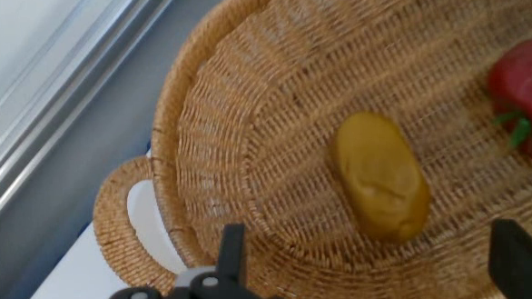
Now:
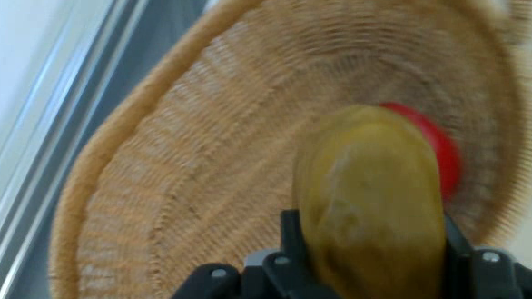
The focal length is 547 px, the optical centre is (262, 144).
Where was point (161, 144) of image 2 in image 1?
[280, 30]
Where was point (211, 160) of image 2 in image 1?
[330, 59]
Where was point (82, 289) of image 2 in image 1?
[178, 151]
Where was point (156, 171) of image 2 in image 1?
[268, 56]
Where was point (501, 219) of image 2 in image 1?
out of view
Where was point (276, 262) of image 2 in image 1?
on the gripper
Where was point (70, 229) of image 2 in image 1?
[179, 88]
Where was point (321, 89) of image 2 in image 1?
[465, 13]
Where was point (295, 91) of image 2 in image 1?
[436, 9]
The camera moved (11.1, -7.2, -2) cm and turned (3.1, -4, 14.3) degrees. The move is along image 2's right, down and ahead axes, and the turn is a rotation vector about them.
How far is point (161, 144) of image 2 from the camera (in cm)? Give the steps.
In image 1: (280, 30)
Lens distortion: small
Corrected for the turn = (280, 30) rotated by (-3.1, 4, -14.3) degrees = (293, 54)
Parallax in x = 293 − 161 = 132 px
Pixels from centre = 293 − 262 = 31 px
Depth = (focal length × move right − pixels from centre × move ahead) ÷ parallax = (547 × 11.1 − 31 × (-2)) ÷ 132 = (6071.7 − (-62)) ÷ 132 = 6133.7 ÷ 132 = 46.5 cm
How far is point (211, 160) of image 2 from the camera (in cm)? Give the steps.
In image 1: (330, 59)
Lens distortion: small
Corrected for the turn = (330, 59) rotated by (-3.1, 4, -14.3) degrees = (349, 69)
Parallax in x = 349 − 211 = 138 px
Pixels from centre = 349 − 262 = 87 px
Depth = (focal length × move right − pixels from centre × move ahead) ÷ parallax = (547 × 11.1 − 87 × (-2)) ÷ 138 = (6071.7 − (-174)) ÷ 138 = 6245.7 ÷ 138 = 45.3 cm
